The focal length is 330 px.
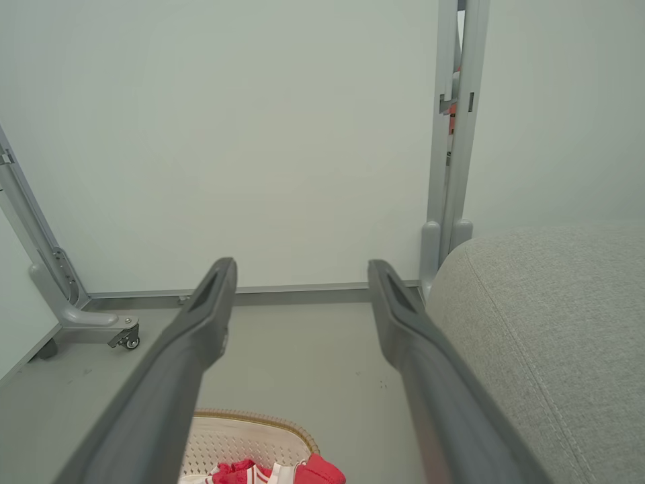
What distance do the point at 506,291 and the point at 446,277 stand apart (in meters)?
0.111

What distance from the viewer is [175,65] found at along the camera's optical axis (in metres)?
0.620

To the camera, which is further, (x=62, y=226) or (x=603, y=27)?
(x=62, y=226)

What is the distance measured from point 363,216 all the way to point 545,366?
0.509 m

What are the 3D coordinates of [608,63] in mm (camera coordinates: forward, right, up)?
(612, 513, 321)

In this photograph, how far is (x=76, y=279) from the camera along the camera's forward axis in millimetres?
870

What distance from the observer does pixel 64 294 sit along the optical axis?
828 mm

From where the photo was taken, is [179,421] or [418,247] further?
[418,247]

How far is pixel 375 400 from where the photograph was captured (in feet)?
2.100

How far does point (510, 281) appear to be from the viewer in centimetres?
39.0

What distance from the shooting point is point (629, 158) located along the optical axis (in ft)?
2.261

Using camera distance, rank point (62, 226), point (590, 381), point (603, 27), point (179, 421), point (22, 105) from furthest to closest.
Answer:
point (62, 226)
point (22, 105)
point (603, 27)
point (590, 381)
point (179, 421)

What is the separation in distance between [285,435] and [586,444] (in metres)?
0.341

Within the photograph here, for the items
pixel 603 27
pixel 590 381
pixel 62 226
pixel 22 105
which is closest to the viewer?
pixel 590 381

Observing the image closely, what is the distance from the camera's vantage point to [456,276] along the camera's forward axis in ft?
1.513

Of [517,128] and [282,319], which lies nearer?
[517,128]

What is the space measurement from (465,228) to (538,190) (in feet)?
0.529

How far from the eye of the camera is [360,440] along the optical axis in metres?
0.573

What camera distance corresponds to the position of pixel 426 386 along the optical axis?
71mm

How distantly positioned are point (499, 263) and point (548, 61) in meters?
0.443

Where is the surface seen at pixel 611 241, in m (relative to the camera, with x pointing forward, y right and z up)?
(0.408, 0.338, 0.000)

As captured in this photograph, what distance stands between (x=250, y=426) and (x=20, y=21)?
2.867 feet

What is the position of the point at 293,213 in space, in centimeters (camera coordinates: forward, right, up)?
(76.7, -6.7, 6.6)
